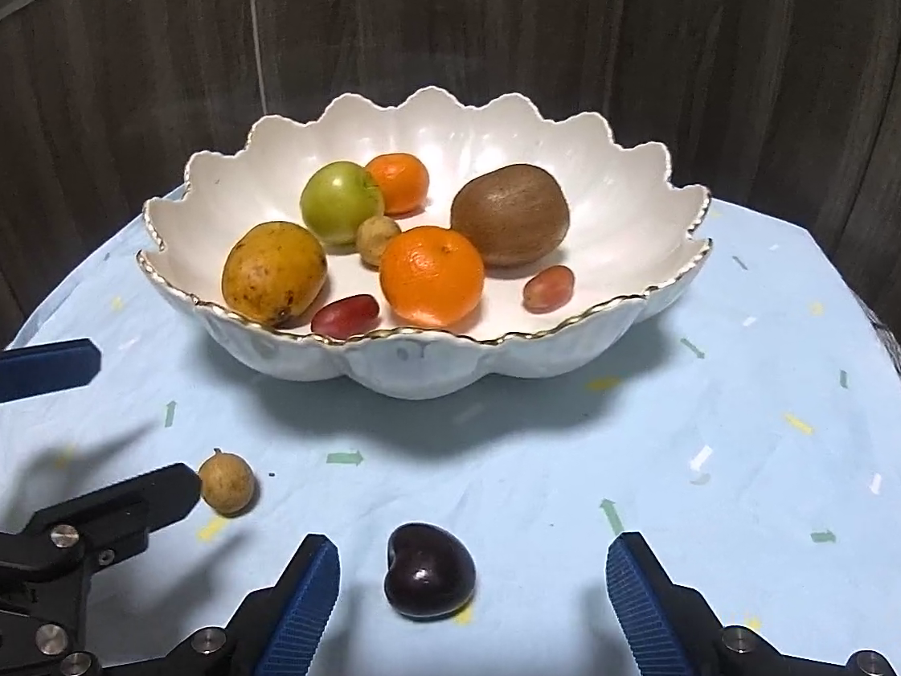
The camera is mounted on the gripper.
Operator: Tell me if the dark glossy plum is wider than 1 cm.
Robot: yes
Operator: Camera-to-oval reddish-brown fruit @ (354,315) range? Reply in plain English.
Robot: Seen from the camera, the oval reddish-brown fruit @ (354,315) lies at a depth of 21.0 cm.
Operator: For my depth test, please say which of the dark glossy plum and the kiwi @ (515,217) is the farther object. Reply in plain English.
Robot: Between the dark glossy plum and the kiwi @ (515,217), the more distant from the lens is the kiwi.
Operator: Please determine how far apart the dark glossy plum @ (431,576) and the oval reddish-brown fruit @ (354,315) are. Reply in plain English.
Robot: The segment joining the dark glossy plum @ (431,576) and the oval reddish-brown fruit @ (354,315) has a length of 12.4 cm.
